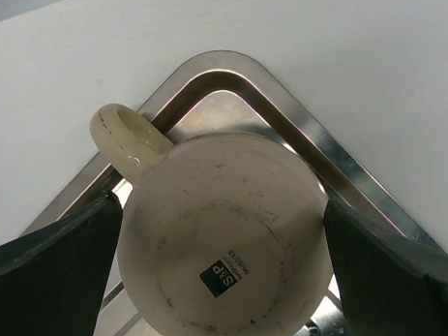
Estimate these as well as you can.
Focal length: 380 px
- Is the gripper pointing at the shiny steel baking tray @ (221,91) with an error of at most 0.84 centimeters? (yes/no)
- No.
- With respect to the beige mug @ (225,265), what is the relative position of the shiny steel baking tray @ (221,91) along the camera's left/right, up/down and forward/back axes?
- 0.4 centimeters left, then 7.9 centimeters up, then 8.2 centimeters forward.
